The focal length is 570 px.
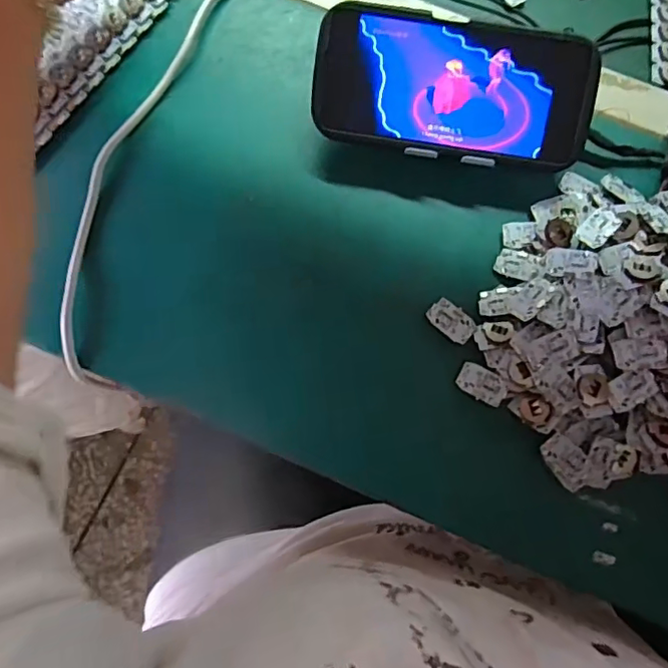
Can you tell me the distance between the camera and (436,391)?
0.359 meters

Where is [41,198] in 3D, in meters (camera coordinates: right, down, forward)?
(-0.186, -0.089, 0.374)

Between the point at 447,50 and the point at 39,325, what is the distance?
0.994 ft

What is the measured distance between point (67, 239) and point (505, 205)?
0.285 meters

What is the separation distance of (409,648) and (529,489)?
0.489 ft

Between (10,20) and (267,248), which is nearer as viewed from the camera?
(10,20)

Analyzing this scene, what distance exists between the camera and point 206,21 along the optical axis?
411mm

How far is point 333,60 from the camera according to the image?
348 millimetres

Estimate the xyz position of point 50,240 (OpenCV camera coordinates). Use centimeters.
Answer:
(-17.7, -6.1, 36.9)

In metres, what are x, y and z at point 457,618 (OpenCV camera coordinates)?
(0.058, 0.131, 0.275)

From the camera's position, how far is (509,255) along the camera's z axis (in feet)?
1.191

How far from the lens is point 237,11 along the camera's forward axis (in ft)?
1.356

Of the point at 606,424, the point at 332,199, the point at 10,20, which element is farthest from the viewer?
the point at 332,199

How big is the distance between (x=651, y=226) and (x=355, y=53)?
21.2 centimetres

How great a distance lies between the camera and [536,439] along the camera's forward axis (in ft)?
1.120

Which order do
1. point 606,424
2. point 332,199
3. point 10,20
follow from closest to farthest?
point 10,20 → point 606,424 → point 332,199

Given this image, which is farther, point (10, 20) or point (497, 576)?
point (497, 576)

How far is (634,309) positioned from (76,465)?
1012mm

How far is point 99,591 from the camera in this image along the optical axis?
1028 mm

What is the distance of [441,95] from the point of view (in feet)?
1.139

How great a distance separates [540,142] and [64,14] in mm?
349

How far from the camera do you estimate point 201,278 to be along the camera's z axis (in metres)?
0.386

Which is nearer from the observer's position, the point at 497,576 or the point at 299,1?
the point at 497,576
